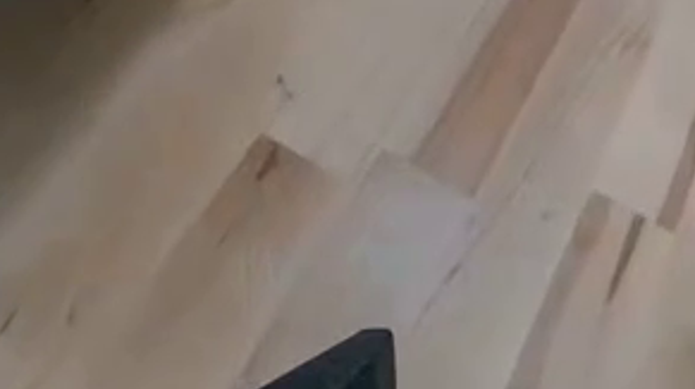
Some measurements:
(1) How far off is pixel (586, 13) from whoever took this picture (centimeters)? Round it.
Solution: 38
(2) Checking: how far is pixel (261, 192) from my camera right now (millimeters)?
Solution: 312
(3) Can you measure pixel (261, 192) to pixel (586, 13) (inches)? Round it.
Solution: 7
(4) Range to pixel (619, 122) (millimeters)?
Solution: 349
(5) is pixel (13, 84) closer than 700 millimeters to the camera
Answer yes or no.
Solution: Yes
